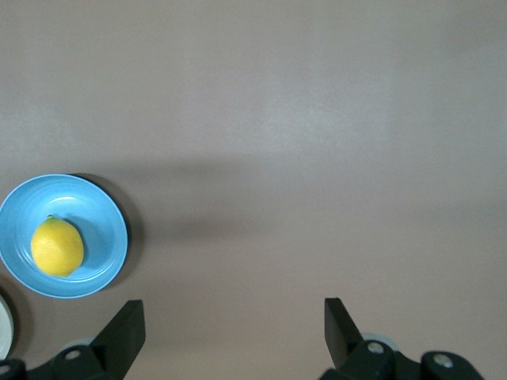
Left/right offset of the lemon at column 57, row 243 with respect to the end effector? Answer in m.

left: 0.268 m

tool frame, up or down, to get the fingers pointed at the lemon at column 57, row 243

down

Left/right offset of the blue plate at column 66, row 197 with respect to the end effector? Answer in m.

left: 0.280 m

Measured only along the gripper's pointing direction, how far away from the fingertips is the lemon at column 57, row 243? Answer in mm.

268 mm

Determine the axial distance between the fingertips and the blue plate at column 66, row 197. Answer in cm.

31.6 cm

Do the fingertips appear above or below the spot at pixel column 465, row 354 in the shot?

above

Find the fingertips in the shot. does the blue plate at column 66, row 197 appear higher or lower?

higher

